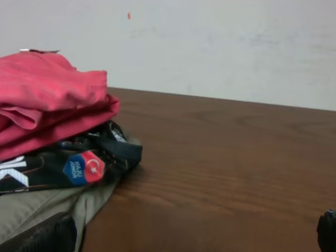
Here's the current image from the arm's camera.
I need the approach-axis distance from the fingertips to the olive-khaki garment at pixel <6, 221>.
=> Moving straight along its axis, the tool tip reaches the level of the olive-khaki garment at pixel <6, 221> after 8.8 cm.
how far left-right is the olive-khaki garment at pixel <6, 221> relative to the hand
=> The left-right offset of the olive-khaki garment at pixel <6, 221> with respect to the end effector is 16.0 cm to the left.
